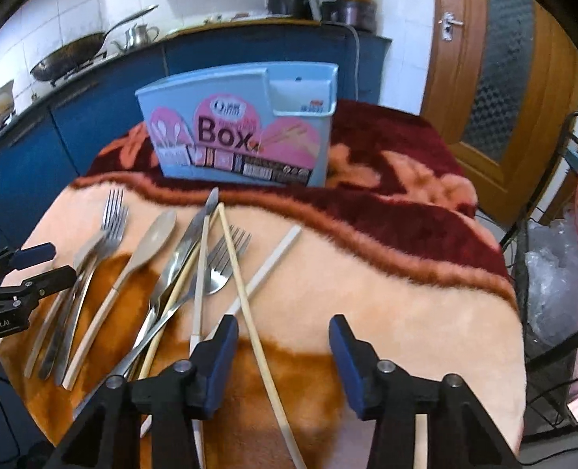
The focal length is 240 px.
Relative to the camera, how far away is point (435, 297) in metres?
0.14

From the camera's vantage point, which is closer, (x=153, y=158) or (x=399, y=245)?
(x=399, y=245)

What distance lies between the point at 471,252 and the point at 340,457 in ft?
0.61

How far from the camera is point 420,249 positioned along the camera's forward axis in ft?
0.55

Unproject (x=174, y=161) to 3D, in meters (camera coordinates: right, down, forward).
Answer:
(-0.122, -0.082, 0.231)

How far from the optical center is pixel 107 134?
0.55m

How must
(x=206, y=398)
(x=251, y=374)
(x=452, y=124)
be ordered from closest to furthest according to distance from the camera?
(x=206, y=398) < (x=251, y=374) < (x=452, y=124)

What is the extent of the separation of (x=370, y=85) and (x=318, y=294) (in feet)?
4.87

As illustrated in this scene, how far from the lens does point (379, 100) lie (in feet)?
4.38

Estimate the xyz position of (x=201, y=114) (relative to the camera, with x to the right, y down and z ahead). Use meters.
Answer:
(-0.074, -0.106, 0.183)

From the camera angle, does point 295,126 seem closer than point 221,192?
Yes

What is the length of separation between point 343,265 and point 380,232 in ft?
0.15

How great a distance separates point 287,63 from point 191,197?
0.16 metres

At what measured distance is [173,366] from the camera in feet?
0.23

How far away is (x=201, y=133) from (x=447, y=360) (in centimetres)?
25.9

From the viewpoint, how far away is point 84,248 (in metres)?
0.17

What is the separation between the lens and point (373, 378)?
6.9cm

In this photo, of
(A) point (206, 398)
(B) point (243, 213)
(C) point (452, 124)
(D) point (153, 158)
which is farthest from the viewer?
(C) point (452, 124)

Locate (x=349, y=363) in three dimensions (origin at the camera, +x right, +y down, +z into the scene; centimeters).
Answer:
(2.3, 4.8, 8.0)

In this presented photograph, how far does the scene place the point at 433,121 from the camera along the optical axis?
1065 millimetres

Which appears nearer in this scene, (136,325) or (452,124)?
(136,325)

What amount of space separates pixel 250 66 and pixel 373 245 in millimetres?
205

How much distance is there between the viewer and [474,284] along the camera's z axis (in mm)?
145
